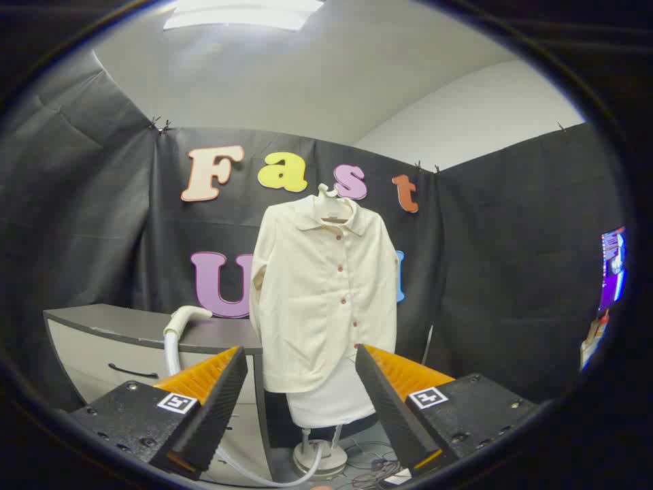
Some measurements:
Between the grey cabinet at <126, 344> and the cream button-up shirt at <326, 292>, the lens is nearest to the grey cabinet.
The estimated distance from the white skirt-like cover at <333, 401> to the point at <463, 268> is 109.0 cm.
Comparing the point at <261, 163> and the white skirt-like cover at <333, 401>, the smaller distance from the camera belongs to the white skirt-like cover at <333, 401>.
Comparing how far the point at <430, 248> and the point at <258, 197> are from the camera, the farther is the point at <430, 248>.
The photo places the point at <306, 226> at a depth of 61.3 cm.
